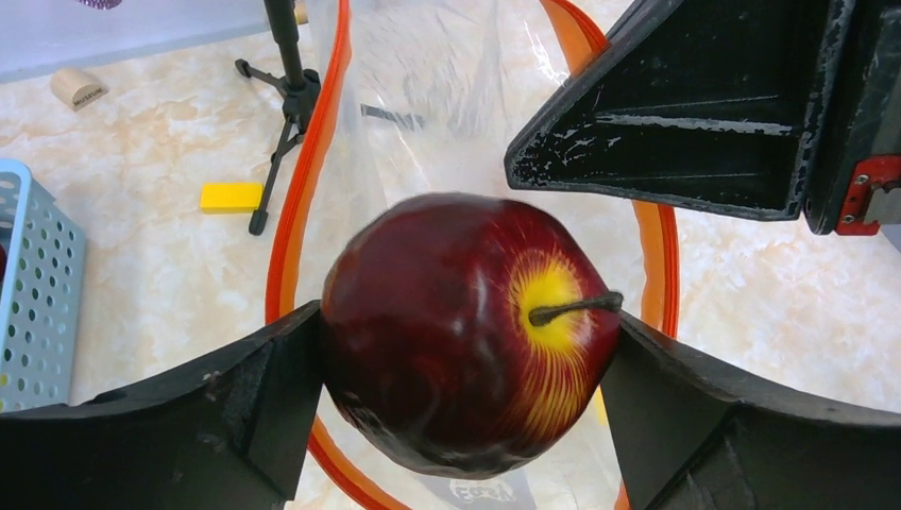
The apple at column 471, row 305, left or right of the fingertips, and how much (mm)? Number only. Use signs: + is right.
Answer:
3
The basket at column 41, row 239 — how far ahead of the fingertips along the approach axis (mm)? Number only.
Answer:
124
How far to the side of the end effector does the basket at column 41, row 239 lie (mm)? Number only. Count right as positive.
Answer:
-282
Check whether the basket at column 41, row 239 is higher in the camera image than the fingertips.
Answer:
yes
